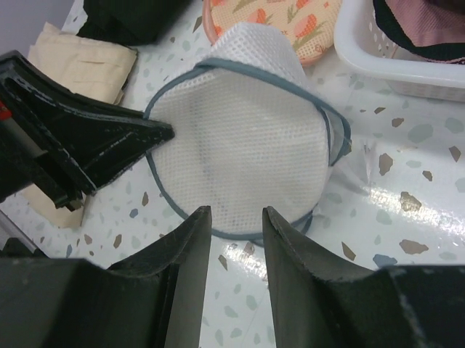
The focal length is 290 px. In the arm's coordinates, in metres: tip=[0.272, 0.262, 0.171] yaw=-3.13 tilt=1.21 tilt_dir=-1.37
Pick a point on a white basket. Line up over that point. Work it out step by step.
White basket: at (362, 46)
Going straight down, the gripper lands at: (307, 235)
Error right in the picture ≈ 0.072 m
Error up in the picture ≈ 0.118 m
Picture right, in the arm's axes = (cos(yaw), sin(yaw)) = (cos(-3.13), sin(-3.13)) = (-1.000, -0.012)
Picture up, in the arm's axes = (-sin(yaw), cos(yaw)) = (0.012, -1.000)
Move = error right × picture right + error up × picture up = 0.072 × (-1.000, -0.012) + 0.118 × (0.012, -1.000) = (-0.071, -0.119) m
Goal = tip + move = (0.272, 0.262) + (-0.071, -0.119) = (0.201, 0.143) m
Distance to move = √((-0.071)² + (-0.119)²) = 0.139 m
Lined up to begin with (within 0.02 m)? 0.139 ≥ 0.02, so no
